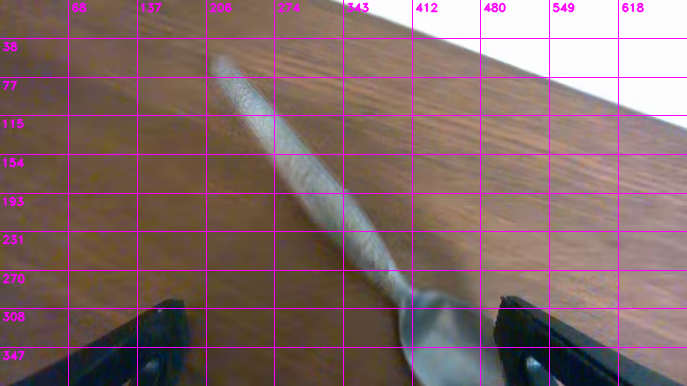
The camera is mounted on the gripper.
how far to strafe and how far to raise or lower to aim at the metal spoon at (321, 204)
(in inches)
left: 0.3 inches and up: 0.7 inches
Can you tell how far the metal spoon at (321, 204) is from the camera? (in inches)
approx. 4.6 inches
